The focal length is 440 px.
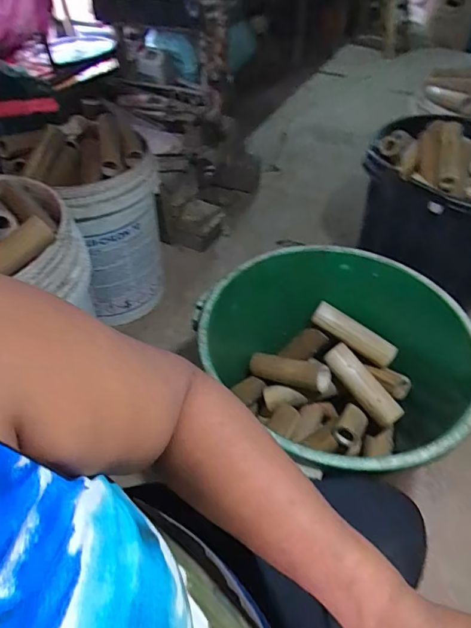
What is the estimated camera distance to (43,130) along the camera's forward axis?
1139 mm

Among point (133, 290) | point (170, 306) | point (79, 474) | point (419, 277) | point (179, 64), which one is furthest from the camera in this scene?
point (179, 64)

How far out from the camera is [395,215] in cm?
112.9

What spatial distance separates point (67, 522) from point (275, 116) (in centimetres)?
246.7

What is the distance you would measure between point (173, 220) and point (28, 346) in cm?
141.9

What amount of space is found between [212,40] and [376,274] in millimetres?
1346

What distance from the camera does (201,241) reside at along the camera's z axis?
1.67 meters

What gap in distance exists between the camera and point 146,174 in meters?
1.17

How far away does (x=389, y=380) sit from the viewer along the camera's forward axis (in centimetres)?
91.6

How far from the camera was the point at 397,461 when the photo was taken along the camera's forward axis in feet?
1.85

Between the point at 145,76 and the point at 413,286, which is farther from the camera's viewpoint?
the point at 145,76

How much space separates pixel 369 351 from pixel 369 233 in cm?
43.3

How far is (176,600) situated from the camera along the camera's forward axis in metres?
0.25

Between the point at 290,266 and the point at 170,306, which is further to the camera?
the point at 170,306

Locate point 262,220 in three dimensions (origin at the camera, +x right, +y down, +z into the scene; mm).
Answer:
(107, -373, 1763)

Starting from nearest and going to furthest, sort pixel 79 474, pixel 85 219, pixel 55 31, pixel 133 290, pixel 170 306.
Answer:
pixel 79 474
pixel 85 219
pixel 133 290
pixel 170 306
pixel 55 31

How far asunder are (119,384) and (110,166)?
3.237 ft

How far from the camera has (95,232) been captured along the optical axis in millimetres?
1127

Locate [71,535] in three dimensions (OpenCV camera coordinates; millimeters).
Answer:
(-80, 108, 214)

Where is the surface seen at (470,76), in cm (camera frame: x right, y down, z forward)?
(70.8, -71.4, 132.2)

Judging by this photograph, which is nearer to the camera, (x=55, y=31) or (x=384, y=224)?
(x=384, y=224)

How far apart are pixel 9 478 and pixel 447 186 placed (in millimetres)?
1121

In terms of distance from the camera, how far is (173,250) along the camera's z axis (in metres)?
1.70
